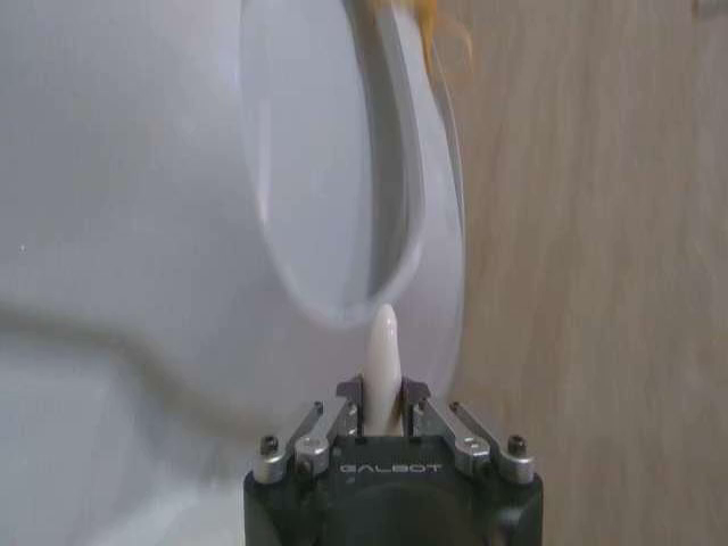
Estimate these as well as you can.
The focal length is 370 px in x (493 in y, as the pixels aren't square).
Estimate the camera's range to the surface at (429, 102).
Roughly 16 inches
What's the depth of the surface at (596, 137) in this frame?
Roughly 26 inches
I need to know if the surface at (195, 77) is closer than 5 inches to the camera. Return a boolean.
False
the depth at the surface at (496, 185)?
Roughly 30 inches
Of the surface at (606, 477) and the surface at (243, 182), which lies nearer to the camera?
The surface at (243, 182)
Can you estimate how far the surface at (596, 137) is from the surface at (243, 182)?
Roughly 26 inches
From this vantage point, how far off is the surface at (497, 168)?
Roughly 30 inches
